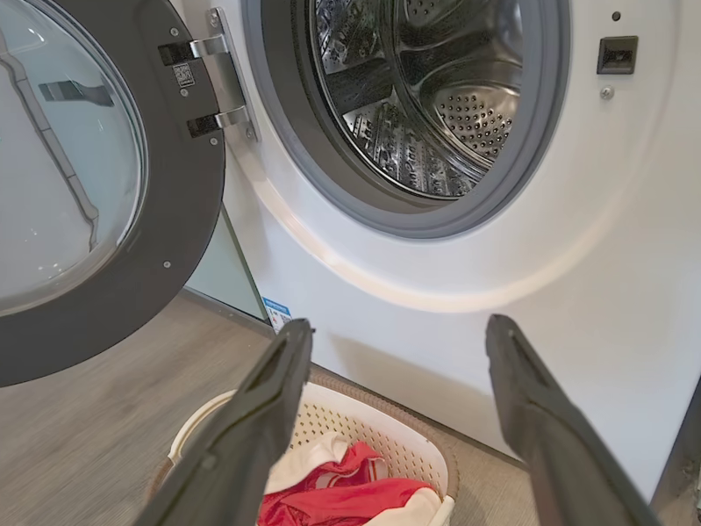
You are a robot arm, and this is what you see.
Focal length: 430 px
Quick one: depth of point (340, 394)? 20.6 in
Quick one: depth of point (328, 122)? 20.8 in
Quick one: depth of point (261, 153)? 21.5 in
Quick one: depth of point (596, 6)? 9.6 in
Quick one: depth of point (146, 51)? 16.9 in
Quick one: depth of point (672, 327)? 11.8 in
